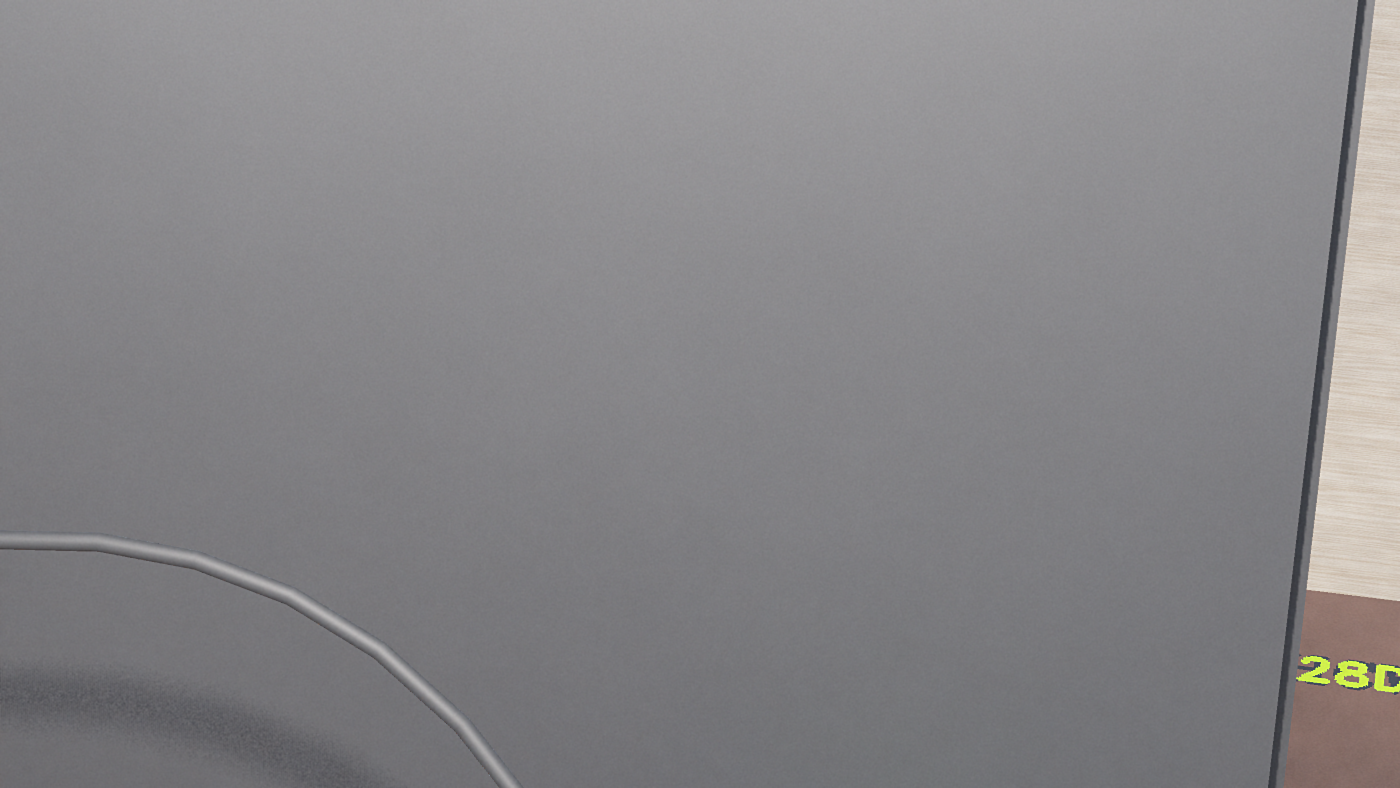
In camera coordinates, the surface at (524,711) has a depth of 97 cm.
The distance from the camera to the surface at (735,531) is 94 cm.
From where the picture was taken, the surface at (284,734) is about 98 cm away.
Of the two, the surface at (1361,389) and the surface at (413,727), the farther is the surface at (1361,389).
The depth of the surface at (595,414) is 93 cm.
The real-world distance between the surface at (735,531) and the surface at (524,711) is approximately 7 cm.
